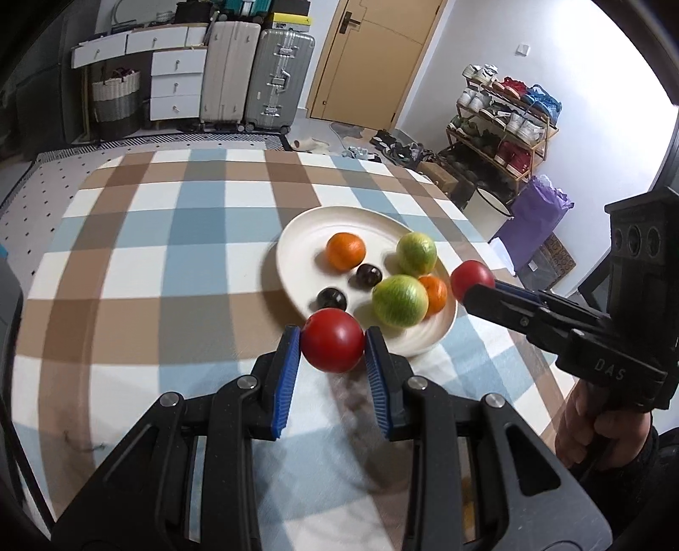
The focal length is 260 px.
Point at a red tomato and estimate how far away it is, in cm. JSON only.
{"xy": [331, 341], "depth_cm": 11.0}
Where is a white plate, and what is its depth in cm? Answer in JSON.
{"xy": [305, 272], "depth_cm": 25.5}
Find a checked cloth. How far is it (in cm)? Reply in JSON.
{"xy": [156, 291], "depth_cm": 19.4}
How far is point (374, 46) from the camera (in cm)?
162.5
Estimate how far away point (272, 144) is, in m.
1.44
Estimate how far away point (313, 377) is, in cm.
19.1
